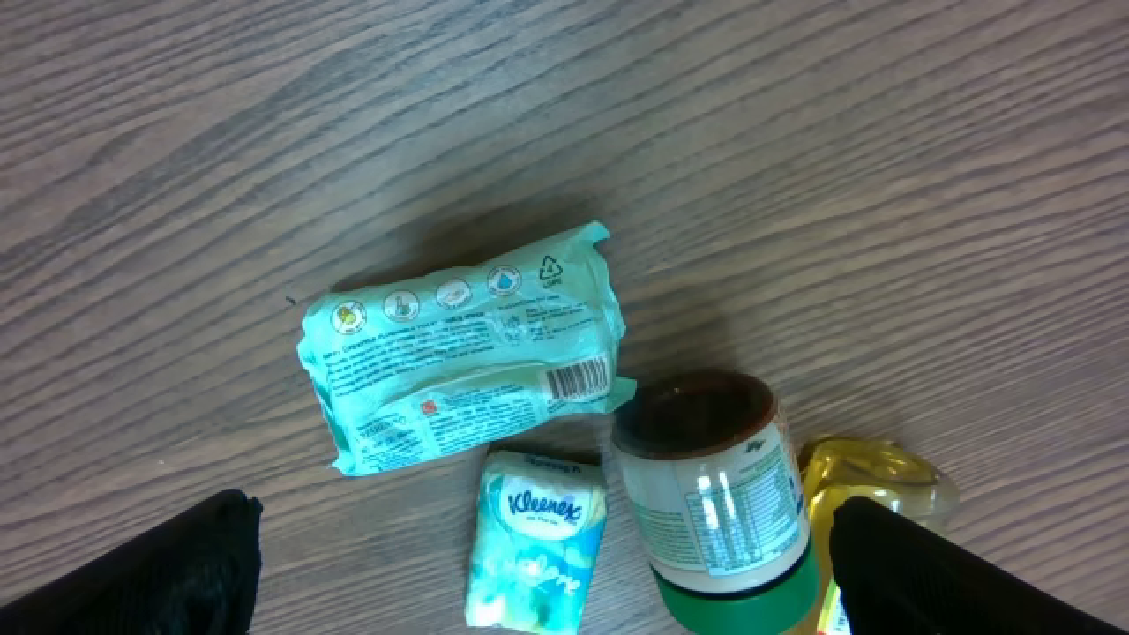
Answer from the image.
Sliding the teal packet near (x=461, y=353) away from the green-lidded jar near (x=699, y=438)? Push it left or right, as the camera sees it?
left
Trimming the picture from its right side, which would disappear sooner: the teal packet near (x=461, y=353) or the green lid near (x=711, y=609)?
the green lid
